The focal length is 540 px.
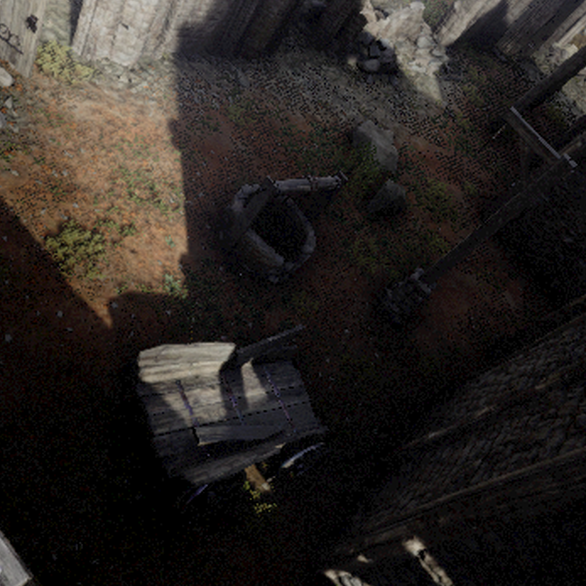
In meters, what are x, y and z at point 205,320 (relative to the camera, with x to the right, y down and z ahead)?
(-1.62, 0.54, 9.89)

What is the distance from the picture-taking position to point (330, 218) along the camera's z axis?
13551mm

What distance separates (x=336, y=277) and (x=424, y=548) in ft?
22.6

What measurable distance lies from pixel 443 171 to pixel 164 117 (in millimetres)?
9190

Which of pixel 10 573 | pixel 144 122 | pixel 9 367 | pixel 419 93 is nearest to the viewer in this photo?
pixel 10 573

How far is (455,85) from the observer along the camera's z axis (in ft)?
71.1

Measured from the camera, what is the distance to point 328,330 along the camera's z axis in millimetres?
11524

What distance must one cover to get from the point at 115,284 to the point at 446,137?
44.5ft

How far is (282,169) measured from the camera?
1357 cm

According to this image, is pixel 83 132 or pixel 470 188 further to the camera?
pixel 470 188

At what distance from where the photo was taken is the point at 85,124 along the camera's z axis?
11.1 meters

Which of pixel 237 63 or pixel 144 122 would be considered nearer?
pixel 144 122

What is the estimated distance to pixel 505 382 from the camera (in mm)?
9548

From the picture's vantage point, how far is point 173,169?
1165cm

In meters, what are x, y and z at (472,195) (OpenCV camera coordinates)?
(5.66, -2.99, 17.76)

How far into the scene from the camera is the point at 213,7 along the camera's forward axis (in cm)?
1369

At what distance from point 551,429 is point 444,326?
7077 millimetres

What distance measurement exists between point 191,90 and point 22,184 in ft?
17.6

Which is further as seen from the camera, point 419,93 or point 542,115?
point 542,115

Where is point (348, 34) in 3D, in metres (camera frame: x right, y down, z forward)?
(1.70, -7.86, 17.82)

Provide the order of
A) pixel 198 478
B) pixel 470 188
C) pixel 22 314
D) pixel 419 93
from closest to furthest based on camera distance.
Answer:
1. pixel 198 478
2. pixel 22 314
3. pixel 470 188
4. pixel 419 93

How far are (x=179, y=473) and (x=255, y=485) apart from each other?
2188 mm

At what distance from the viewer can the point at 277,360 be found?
9.38 meters
